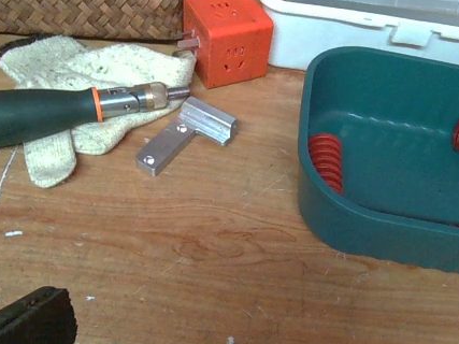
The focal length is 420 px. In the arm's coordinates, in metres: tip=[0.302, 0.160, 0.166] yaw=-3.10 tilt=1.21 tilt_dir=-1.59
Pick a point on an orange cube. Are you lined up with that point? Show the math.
Orange cube: at (228, 37)
Spot straight below the gripper: below the image
Gap right in the image: about -0.021 m
Gap up in the image: about 0.258 m
Image right, in the arm's axes = (cos(yaw), sin(yaw)) = (cos(-3.10), sin(-3.10)) = (-0.999, -0.042)
Image up, in the arm's axes = (-sin(yaw), cos(yaw)) = (0.042, -0.999)
Move = gap right * image right + gap up * image up = -0.021 * (-0.999, -0.042) + 0.258 * (0.042, -0.999) = (0.032, -0.257) m
Target = tip + move = (0.302, 0.160) + (0.032, -0.257) = (0.334, -0.097) m
Distance to move = sqrt(0.032^2 + (-0.257)^2) = 0.259 m
Lined up (within 0.02 m)? 0.259 >= 0.02, so no
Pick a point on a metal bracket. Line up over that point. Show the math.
Metal bracket: at (183, 133)
Spot straight below the gripper: below the image
Gap right in the image: about -0.049 m
Gap up in the image: about 0.191 m
Image right, in the arm's axes = (cos(yaw), sin(yaw)) = (cos(-3.10), sin(-3.10)) = (-0.999, -0.042)
Image up, in the arm's axes = (-sin(yaw), cos(yaw)) = (0.042, -0.999)
Move = gap right * image right + gap up * image up = -0.049 * (-0.999, -0.042) + 0.191 * (0.042, -0.999) = (0.057, -0.189) m
Target = tip + move = (0.302, 0.160) + (0.057, -0.189) = (0.359, -0.029) m
Distance to move = sqrt(0.057^2 + (-0.189)^2) = 0.197 m
Already lined up (within 0.02 m)? 0.197 >= 0.02, so no
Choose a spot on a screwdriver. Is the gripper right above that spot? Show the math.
Screwdriver: at (32, 106)
Spot straight below the gripper: below the image
Gap right in the image: about -0.149 m
Gap up in the image: about 0.175 m
Image right, in the arm's axes = (cos(yaw), sin(yaw)) = (cos(-3.10), sin(-3.10)) = (-0.999, -0.042)
Image up, in the arm's axes = (-sin(yaw), cos(yaw)) = (0.042, -0.999)
Move = gap right * image right + gap up * image up = -0.149 * (-0.999, -0.042) + 0.175 * (0.042, -0.999) = (0.156, -0.169) m
Target = tip + move = (0.302, 0.160) + (0.156, -0.169) = (0.458, -0.009) m
Distance to move = sqrt(0.156^2 + (-0.169)^2) = 0.230 m
Lined up (within 0.02 m)? 0.230 >= 0.02, so no
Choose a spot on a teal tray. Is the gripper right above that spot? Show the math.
Teal tray: at (441, 239)
Spot straight below the gripper: below the image
Gap right in the image: about 0.112 m
Gap up in the image: about 0.087 m
Image right, in the arm's axes = (cos(yaw), sin(yaw)) = (cos(-3.10), sin(-3.10)) = (-0.999, -0.042)
Image up, in the arm's axes = (-sin(yaw), cos(yaw)) = (0.042, -0.999)
Move = gap right * image right + gap up * image up = 0.112 * (-0.999, -0.042) + 0.087 * (0.042, -0.999) = (-0.108, -0.092) m
Target = tip + move = (0.302, 0.160) + (-0.108, -0.092) = (0.194, 0.068) m
Distance to move = sqrt((-0.108)^2 + (-0.092)^2) = 0.142 m
Lined up (within 0.02 m)? 0.142 >= 0.02, so no
